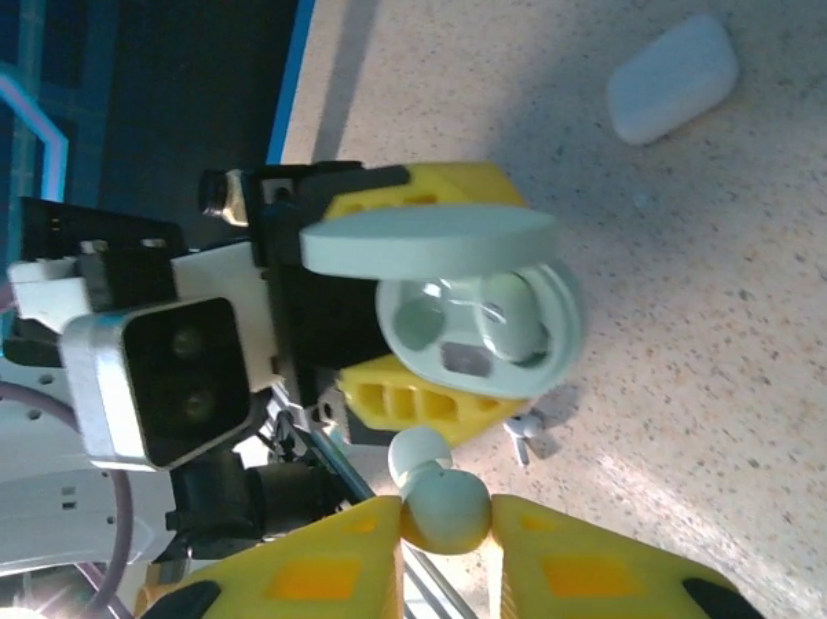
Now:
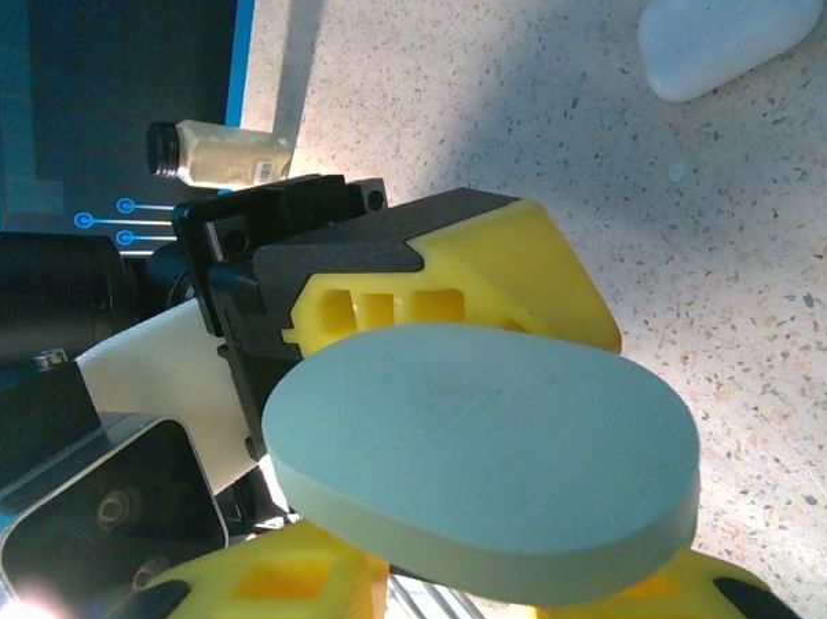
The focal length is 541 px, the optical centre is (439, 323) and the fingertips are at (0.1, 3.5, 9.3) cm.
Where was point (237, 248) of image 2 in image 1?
[283, 198]
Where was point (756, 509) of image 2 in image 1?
[711, 477]
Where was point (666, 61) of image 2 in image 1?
[627, 113]
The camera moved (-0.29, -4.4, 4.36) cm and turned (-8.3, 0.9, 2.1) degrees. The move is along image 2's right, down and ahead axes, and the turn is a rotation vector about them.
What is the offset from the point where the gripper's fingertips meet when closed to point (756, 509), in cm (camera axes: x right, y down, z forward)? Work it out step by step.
In image 1: (711, 477)
Lens distortion: small
Without the rotation = (711, 477) rotated by (8.3, -0.9, -2.1) degrees = (697, 385)
Disparity in y = 385 - 509 = -124 px
Pixels from centre = 385 - 323 = 62 px
Depth = (focal length * move down - pixels from centre * move ahead) / disparity = (541 * (-4.4) - 62 * 4.36) / (-124) = (-2380.4 - 270.32) / (-124) = -2650.72 / (-124) = 21.4 cm
Right of the camera ~ 12.7 cm
Down from the camera ~ 7.5 cm
From the fingertips = (right, down, depth) - fingertips = (12.7, 7.5, 21.4) - (0.1, 3.5, 9.3) = (12.6, 4.0, 12.1) cm
Between the fingers? no
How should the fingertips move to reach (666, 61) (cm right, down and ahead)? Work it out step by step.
In image 1: (627, 113)
Lens distortion: small
Without the rotation = (627, 113) rotated by (8.3, -0.9, -2.1) degrees = (621, 11)
Disparity in y = 11 - 61 = -50 px
Pixels from centre = 11 - 323 = -312 px
Depth = (focal length * move down - pixels from centre * move ahead) / disparity = (541 * (-4.4) - (-312) * 4.36) / (-50) = (-2380.4 - (-1360.32)) / (-50) = -1020.08 / (-50) = 20.4 cm
Right of the camera ~ 8.7 cm
Down from the camera ~ -10.0 cm
From the fingertips = (right, down, depth) - fingertips = (8.7, -10.0, 20.4) - (0.1, 3.5, 9.3) = (8.6, -13.5, 11.1) cm
Between the fingers? no
